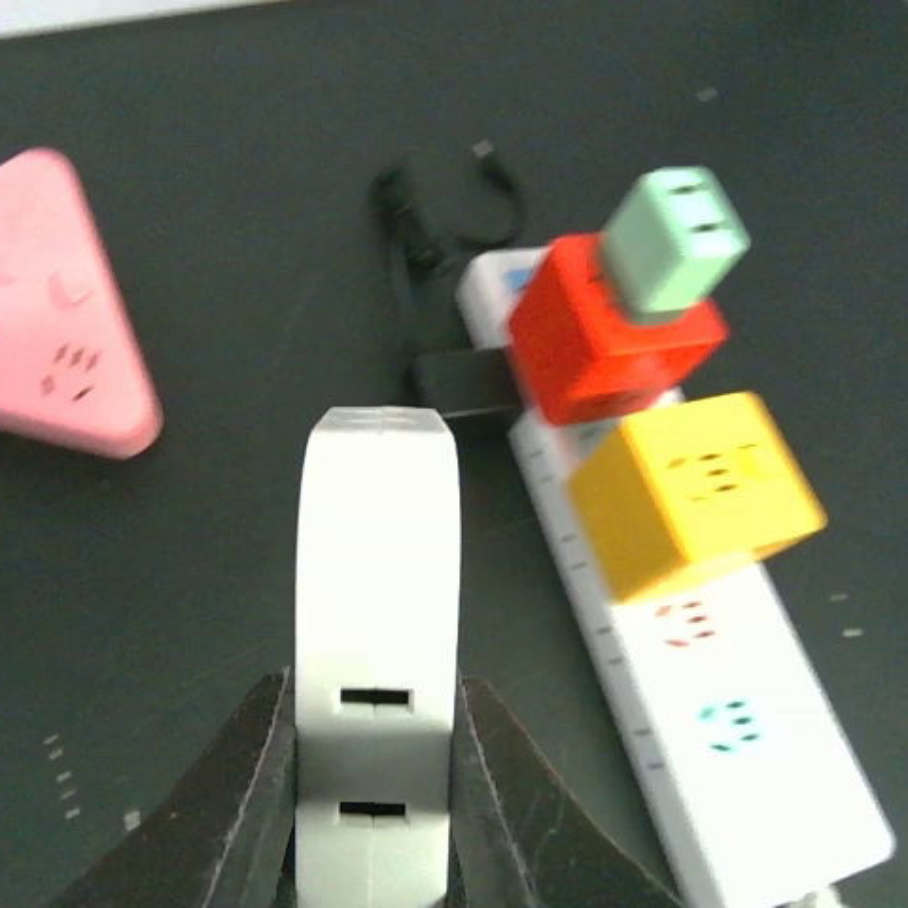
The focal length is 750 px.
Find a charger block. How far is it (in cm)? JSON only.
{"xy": [765, 808], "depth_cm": 27.7}
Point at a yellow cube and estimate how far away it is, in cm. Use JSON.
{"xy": [693, 492], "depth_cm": 26.2}
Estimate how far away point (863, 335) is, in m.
0.450
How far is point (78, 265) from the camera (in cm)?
30.7
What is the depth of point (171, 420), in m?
0.331
